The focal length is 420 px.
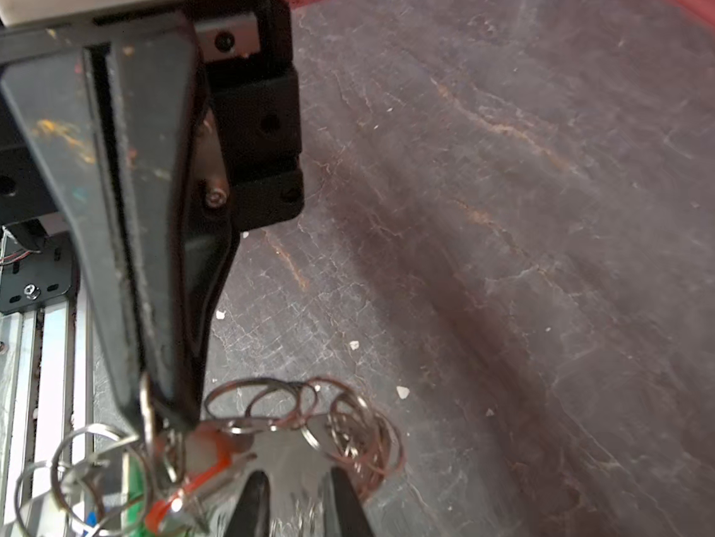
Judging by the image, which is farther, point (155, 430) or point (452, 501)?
point (452, 501)

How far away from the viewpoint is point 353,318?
13.96 inches

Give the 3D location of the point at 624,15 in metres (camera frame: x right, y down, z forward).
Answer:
(0.310, -0.283, 0.555)

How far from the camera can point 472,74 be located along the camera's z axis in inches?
19.87

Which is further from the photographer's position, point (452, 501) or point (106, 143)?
point (452, 501)

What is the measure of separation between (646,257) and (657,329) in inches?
2.37

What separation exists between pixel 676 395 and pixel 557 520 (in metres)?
0.121

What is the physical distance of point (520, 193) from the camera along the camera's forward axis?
0.421 metres

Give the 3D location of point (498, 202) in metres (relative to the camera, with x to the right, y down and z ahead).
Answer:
(0.124, -0.057, 0.415)

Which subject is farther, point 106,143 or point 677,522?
point 677,522

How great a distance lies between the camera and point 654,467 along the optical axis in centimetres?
31.0

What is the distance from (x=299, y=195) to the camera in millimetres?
147

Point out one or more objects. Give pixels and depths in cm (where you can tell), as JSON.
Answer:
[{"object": "counter", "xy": [609, 213], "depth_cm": 41.0}, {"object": "keyring", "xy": [370, 445]}]

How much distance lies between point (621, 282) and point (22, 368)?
19.45 inches

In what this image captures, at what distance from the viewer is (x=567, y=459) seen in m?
0.310

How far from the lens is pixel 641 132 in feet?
1.506

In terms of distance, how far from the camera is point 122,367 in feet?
0.223

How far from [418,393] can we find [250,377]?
127 millimetres
